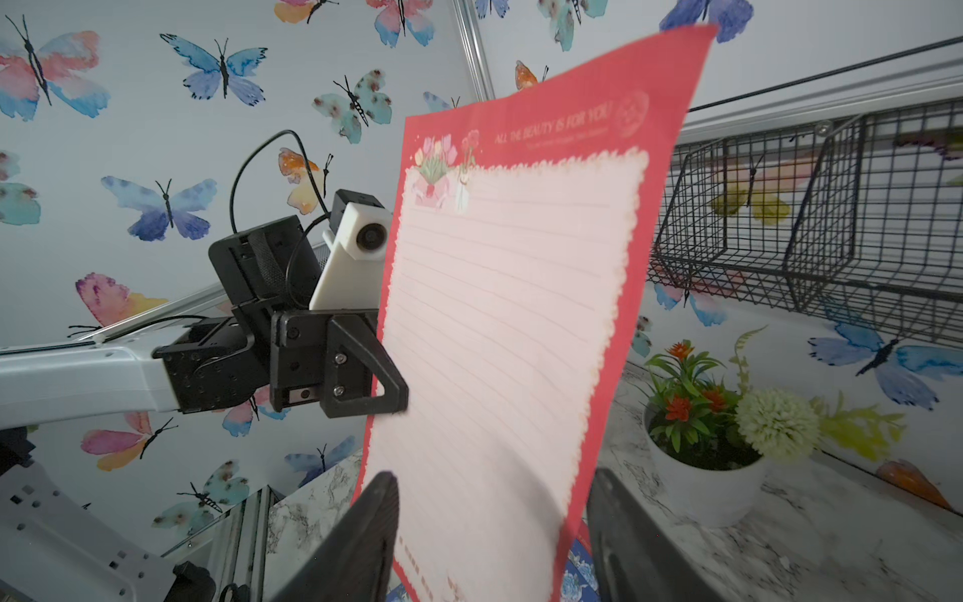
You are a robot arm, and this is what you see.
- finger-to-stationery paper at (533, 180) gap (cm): 9.3
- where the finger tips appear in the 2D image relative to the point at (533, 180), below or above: below
